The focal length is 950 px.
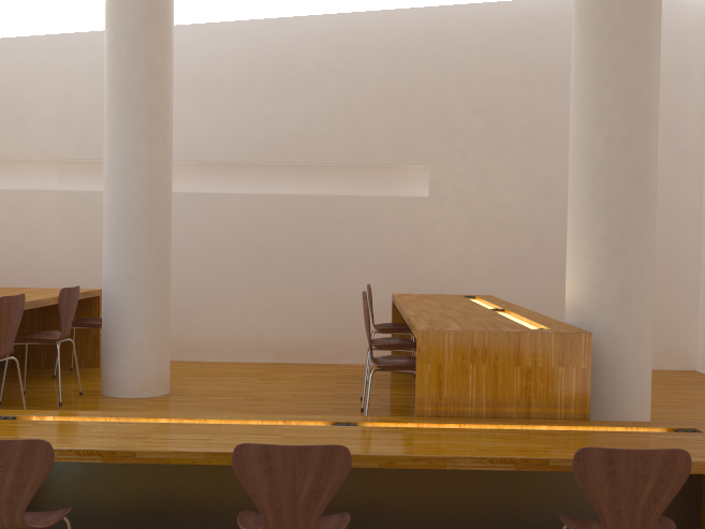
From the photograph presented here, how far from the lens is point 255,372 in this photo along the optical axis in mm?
7167

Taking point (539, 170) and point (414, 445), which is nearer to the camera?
point (414, 445)

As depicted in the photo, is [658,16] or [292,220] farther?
[292,220]

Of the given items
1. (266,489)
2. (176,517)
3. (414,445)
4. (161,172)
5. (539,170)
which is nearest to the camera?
(266,489)

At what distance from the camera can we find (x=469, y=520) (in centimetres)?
409

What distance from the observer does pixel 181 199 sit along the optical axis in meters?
7.78

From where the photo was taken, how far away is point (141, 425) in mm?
3822

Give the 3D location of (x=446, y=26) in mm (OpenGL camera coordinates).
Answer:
(766, 1932, -7742)

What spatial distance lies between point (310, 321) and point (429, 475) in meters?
3.79

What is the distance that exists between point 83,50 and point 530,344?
514 centimetres

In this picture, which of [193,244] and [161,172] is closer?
[161,172]

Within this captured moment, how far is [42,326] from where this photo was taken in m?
7.29

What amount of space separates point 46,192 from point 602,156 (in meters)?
4.91

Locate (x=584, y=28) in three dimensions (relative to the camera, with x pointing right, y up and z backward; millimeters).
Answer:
(1125, 1146, -4631)

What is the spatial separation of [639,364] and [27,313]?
4.72 metres

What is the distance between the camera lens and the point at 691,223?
7757 millimetres

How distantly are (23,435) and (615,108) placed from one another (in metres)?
3.01

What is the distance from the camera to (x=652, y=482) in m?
3.11

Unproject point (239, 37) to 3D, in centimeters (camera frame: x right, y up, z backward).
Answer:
(-92, 185, -775)

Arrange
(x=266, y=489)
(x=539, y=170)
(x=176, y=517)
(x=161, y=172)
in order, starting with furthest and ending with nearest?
1. (x=539, y=170)
2. (x=161, y=172)
3. (x=176, y=517)
4. (x=266, y=489)

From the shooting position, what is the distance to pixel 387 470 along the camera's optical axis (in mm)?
4093

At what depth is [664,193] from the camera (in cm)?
776

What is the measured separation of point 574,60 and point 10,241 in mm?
5044
